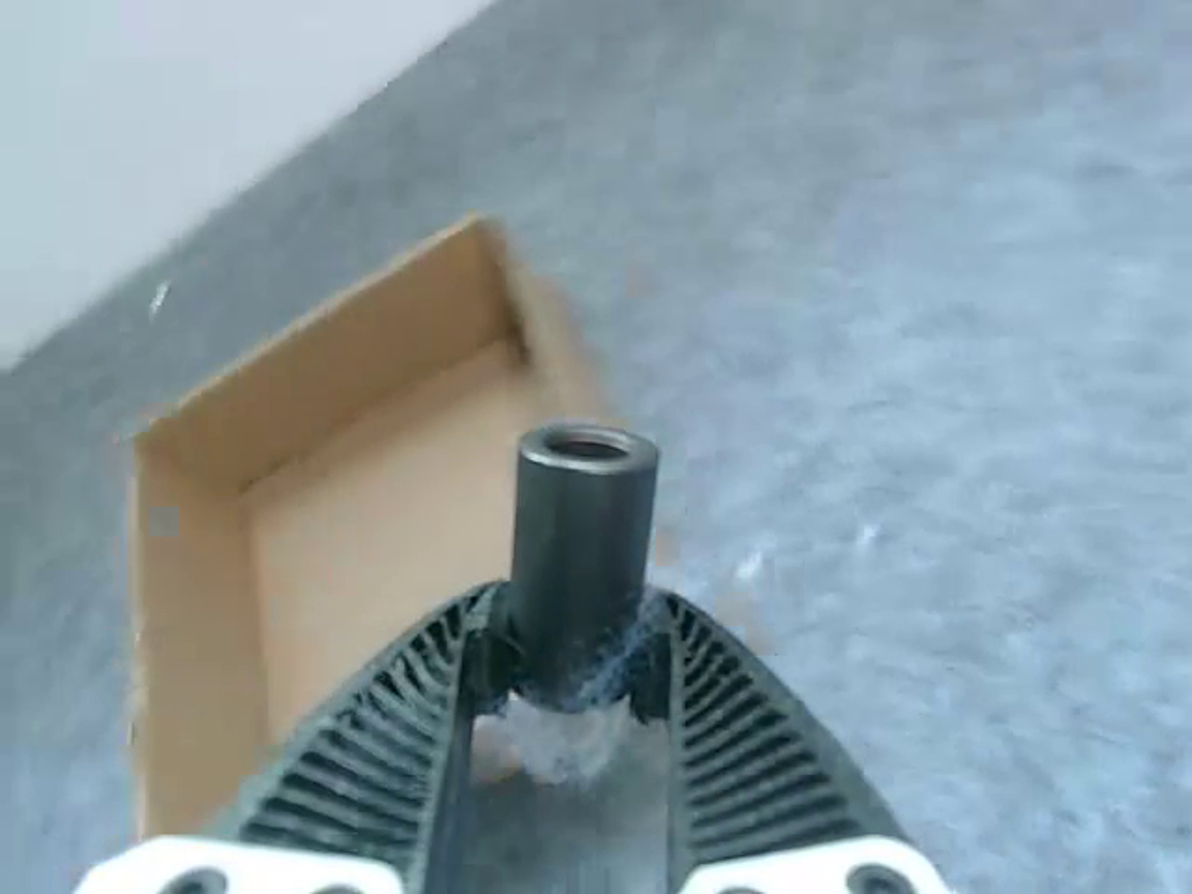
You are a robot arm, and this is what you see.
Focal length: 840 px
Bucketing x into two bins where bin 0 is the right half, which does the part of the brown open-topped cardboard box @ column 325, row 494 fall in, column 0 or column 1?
column 1
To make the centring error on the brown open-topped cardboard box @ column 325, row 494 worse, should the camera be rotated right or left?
right
